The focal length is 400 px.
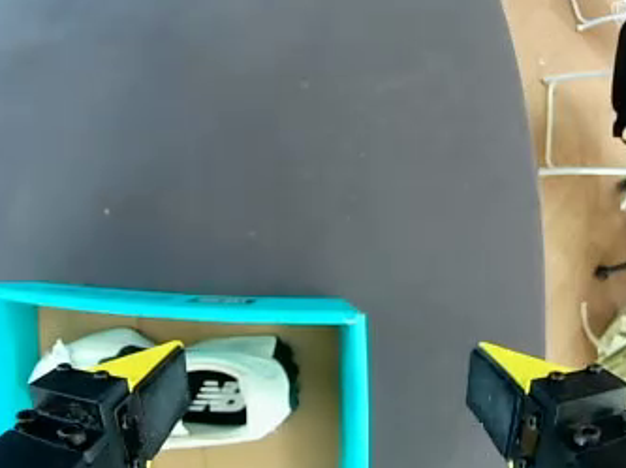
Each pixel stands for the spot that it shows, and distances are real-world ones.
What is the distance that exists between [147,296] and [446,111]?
0.372 metres

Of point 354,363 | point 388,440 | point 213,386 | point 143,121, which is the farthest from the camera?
point 143,121

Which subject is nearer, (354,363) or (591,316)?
(354,363)

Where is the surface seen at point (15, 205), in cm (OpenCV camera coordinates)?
(-38.3, -2.6, 40.7)

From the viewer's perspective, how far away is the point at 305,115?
16.50 inches

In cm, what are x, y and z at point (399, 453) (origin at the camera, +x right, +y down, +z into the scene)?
(9.1, 24.3, 38.2)

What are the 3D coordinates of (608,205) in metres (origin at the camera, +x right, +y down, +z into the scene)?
(1.086, -0.080, 1.173)

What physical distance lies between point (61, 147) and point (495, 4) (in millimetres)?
604

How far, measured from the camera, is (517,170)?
16.30 inches

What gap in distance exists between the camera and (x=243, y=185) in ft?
1.348

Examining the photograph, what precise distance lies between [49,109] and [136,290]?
10.59 inches

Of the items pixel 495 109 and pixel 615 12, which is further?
pixel 615 12

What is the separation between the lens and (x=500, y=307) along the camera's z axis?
39.8 cm

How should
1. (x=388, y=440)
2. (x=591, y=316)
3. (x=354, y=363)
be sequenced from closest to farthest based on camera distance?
(x=354, y=363)
(x=388, y=440)
(x=591, y=316)

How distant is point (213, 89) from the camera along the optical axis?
1.385ft

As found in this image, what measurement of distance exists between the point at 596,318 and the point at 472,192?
1154 mm

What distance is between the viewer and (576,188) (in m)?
1.180

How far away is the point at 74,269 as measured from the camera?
0.400 metres

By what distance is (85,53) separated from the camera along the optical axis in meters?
0.428

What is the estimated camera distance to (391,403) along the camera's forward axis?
388 millimetres

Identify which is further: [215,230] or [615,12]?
[615,12]

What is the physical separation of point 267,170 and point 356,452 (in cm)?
28.5

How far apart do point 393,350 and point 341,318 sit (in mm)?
164
